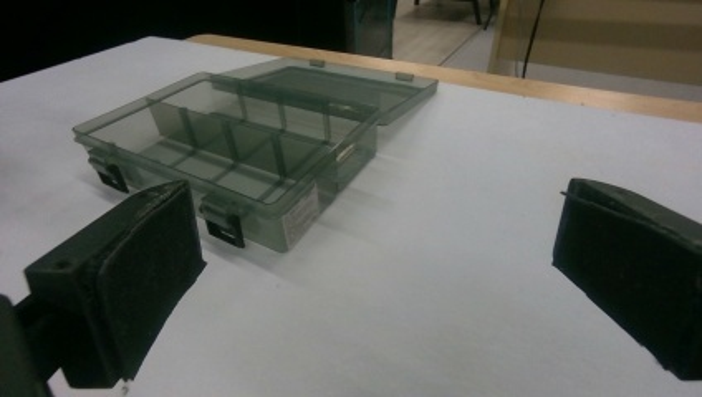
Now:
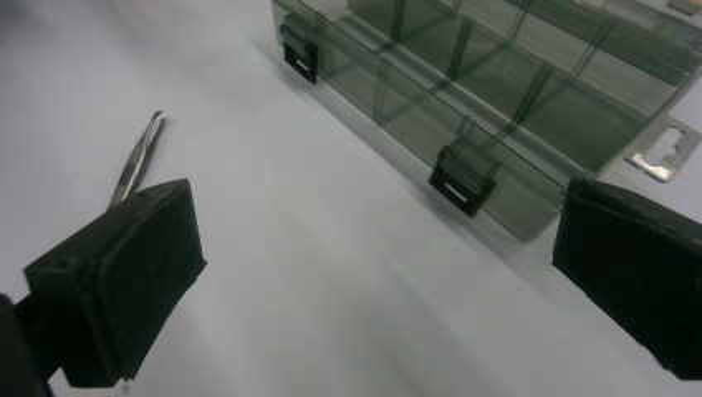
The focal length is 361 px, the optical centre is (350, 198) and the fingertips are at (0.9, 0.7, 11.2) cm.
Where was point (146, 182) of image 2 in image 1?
out of view
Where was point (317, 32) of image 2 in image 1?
[113, 156]
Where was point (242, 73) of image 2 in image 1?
[68, 202]
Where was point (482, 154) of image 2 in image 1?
[220, 200]
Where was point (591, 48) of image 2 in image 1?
[325, 115]
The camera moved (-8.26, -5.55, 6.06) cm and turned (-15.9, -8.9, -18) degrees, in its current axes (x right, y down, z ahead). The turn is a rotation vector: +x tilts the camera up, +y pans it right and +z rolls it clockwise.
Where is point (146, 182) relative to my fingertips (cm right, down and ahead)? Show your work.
Same point in image 1: out of view, so can't triangulate
Depth: about 16.8 cm
Right of the camera = (x - centre x) * depth / focal length = (146 - 350) * 16.8 / 361 = -9.5 cm
Down from the camera = (y - centre y) * depth / focal length = (182 - 198) * 16.8 / 361 = -0.7 cm
From the fingertips = (right, down, depth) - fingertips = (-9.5, -0.7, 16.8) - (0.9, 0.7, 11.2) = (-10.4, -1.4, 5.6) cm
Would the fingertips close on that exact spot? no
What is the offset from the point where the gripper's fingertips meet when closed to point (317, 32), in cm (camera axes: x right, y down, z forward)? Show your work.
Same point in image 1: (113, 156)
Lens distortion: small
Without the rotation = (113, 156) rotated by (15.9, 8.9, 18) degrees = (207, -8)
Disparity in x = 207 - 317 = -110 px
Pixels from centre = 207 - 350 = -143 px
Depth = (focal length * move right - pixels from centre * move ahead) / disparity = (361 * (-8.26) - (-143) * 6.06) / (-110) = (-2981.86 - (-866.58)) / (-110) = -2115.28 / (-110) = 19.2 cm
Right of the camera = (x - centre x) * depth / focal length = (317 - 350) * 19.2 / 361 = -1.8 cm
Down from the camera = (y - centre y) * depth / focal length = (32 - 198) * 19.2 / 361 = -8.8 cm
From the fingertips = (right, down, depth) - fingertips = (-1.8, -8.8, 19.2) - (0.9, 0.7, 11.2) = (-2.7, -9.5, 8.0) cm
Would the fingertips close on that exact spot? no
